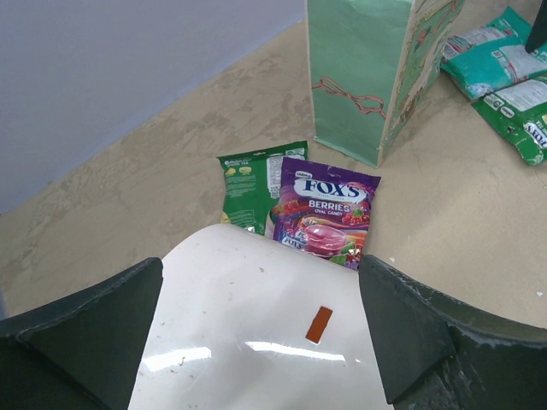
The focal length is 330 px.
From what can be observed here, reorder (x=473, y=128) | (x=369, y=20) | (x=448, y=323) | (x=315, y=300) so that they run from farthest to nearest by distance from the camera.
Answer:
(x=473, y=128), (x=369, y=20), (x=315, y=300), (x=448, y=323)

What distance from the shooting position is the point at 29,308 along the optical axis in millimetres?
487

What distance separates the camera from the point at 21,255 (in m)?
0.532

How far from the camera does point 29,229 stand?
1.817ft

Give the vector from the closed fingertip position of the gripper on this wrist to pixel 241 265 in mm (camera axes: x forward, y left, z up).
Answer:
(64, 15, -12)

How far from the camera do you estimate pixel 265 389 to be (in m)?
0.165

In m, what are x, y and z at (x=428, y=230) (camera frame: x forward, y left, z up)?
(0.434, -0.198, -0.029)

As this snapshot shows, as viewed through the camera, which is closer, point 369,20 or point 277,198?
point 369,20

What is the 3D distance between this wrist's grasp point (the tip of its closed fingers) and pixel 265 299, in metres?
0.053

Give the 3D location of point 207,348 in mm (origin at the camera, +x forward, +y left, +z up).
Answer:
(177, 38, -75)

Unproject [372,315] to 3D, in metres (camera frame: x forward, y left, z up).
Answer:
(0.129, -0.037, -0.042)

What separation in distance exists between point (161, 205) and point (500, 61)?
0.566m

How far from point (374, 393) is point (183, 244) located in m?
0.144

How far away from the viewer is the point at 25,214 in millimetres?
571

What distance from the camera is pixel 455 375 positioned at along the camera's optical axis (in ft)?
0.231

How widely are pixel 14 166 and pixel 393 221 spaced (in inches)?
24.08

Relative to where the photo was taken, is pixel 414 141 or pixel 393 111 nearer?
pixel 393 111

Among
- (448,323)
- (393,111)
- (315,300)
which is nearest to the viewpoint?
(448,323)

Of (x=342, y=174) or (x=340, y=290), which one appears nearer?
(x=340, y=290)

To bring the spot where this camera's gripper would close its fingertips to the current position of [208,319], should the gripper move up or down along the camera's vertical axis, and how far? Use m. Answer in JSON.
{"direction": "down", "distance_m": 0.038}

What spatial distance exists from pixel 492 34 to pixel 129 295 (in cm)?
64.4

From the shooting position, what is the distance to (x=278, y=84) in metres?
0.599

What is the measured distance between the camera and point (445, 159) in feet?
1.557

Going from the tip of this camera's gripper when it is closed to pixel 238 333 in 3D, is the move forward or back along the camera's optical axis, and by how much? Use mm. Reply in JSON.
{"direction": "forward", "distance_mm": 32}

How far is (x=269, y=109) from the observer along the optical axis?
0.575 metres

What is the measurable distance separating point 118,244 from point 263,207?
237mm

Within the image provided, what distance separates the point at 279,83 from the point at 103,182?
0.354 m
